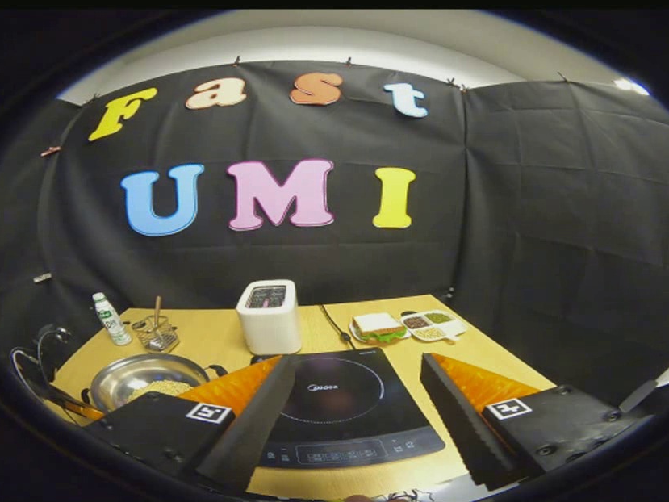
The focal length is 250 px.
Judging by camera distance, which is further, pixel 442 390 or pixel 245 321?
pixel 245 321

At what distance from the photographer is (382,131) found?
0.877m

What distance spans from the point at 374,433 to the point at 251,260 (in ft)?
2.578

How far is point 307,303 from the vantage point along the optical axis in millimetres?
958

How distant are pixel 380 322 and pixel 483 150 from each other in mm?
1014

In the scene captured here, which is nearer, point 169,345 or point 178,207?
point 169,345

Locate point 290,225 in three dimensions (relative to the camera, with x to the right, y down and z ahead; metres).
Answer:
(-0.161, -0.108, 0.890)

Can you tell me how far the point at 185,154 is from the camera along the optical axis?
72.9 centimetres

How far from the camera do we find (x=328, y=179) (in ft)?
2.886

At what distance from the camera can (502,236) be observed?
0.870 meters

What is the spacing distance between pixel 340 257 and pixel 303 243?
15.7 cm

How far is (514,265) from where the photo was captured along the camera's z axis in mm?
819

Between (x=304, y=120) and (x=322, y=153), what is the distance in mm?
184

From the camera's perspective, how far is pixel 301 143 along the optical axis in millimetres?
829

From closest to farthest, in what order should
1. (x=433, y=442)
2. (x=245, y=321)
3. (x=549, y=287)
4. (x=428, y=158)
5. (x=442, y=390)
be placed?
(x=442, y=390)
(x=433, y=442)
(x=245, y=321)
(x=549, y=287)
(x=428, y=158)

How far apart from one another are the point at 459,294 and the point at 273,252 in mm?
888

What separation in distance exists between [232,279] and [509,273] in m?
1.145

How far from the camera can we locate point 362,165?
892mm

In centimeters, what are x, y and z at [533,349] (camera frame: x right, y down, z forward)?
(84.4, 44.7, 67.8)

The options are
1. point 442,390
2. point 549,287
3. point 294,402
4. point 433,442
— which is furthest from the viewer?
point 549,287

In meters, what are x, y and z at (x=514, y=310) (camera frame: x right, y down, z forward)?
(0.774, 0.269, 0.804)

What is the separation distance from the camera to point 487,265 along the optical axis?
0.940m

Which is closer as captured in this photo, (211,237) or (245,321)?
(245,321)
